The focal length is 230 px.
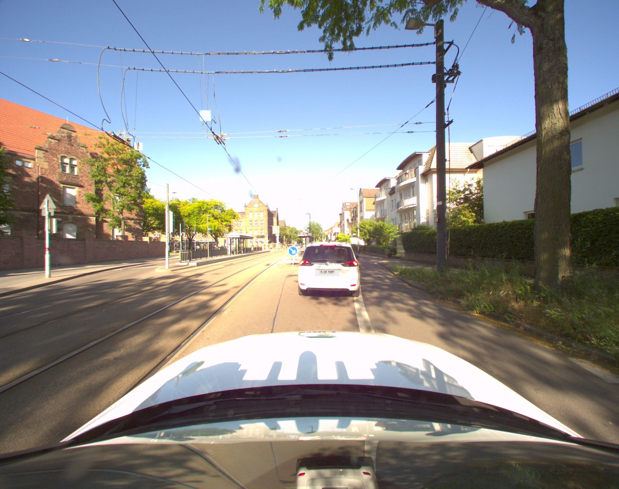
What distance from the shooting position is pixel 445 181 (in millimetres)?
8654

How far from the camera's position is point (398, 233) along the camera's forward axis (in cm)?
3082

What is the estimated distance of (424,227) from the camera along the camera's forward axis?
741 inches

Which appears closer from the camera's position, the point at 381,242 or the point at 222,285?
the point at 222,285

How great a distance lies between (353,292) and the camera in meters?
6.62

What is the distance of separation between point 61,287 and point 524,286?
15405 mm

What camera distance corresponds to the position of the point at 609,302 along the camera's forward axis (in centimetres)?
371

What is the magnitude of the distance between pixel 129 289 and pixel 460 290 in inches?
434

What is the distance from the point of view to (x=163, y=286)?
9307 mm

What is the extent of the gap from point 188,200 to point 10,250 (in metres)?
46.9

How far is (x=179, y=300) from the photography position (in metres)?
6.70

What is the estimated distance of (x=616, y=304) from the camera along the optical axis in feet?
11.6

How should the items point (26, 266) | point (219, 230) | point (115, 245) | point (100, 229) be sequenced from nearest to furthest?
1. point (26, 266)
2. point (115, 245)
3. point (100, 229)
4. point (219, 230)

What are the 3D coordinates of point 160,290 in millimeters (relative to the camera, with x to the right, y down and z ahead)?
(-5451, 1669, 8247)

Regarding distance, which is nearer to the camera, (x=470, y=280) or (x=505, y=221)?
(x=470, y=280)

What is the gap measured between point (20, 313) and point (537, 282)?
38.9 feet

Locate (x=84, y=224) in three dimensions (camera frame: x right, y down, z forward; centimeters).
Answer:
(-3154, -250, 3182)

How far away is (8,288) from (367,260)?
2123 centimetres

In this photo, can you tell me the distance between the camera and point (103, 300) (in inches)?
271

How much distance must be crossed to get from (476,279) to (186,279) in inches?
444

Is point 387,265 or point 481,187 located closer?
point 387,265

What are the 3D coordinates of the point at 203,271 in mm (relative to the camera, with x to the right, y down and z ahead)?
(-6824, 1744, 14315)

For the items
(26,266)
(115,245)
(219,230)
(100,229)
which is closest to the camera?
(26,266)
